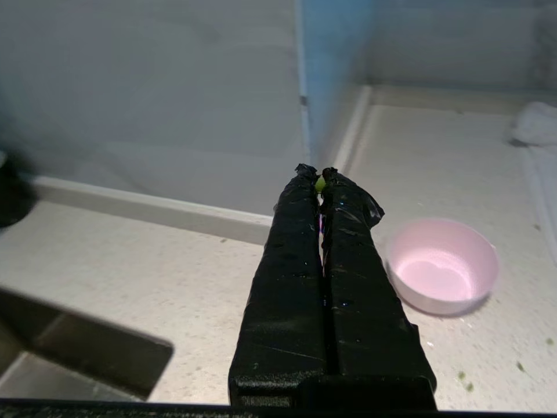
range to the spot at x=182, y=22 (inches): 14.2
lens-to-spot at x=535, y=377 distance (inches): 14.3
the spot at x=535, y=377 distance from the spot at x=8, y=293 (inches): 26.1
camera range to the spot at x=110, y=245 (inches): 22.1
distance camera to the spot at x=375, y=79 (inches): 30.1
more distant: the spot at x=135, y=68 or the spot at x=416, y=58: spot at x=416, y=58
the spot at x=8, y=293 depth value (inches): 21.1
